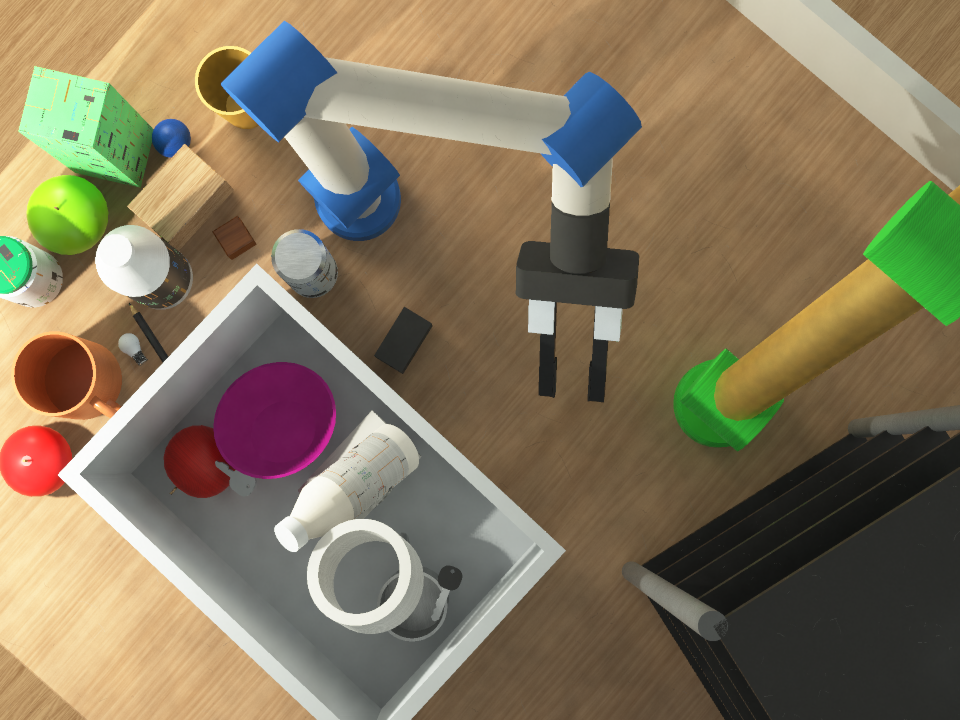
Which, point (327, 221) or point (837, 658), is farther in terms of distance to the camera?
point (327, 221)

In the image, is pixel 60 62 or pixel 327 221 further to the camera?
pixel 60 62

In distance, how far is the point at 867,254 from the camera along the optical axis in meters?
1.117

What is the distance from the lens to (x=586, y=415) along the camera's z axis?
5.509 ft

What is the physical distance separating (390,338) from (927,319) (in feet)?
1.828

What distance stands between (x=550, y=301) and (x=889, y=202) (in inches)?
17.31

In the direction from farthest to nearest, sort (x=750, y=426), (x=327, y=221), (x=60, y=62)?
(x=60, y=62) → (x=327, y=221) → (x=750, y=426)

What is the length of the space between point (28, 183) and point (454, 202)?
445 mm

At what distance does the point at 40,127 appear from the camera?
4.879 ft

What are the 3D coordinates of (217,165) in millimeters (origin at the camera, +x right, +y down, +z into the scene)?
(-274, -203, 1697)

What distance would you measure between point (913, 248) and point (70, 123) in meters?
0.788

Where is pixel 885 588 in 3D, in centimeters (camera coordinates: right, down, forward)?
(27.1, 15.3, 108.5)

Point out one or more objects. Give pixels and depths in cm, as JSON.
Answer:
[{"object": "block", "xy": [234, 238], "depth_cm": 166.1}]

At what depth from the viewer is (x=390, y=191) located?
1.660m

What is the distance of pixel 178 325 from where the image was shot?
168.6 cm

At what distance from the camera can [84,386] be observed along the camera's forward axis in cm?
167.7

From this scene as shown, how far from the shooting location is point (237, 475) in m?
1.595

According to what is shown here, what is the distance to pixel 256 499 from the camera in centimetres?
167.0
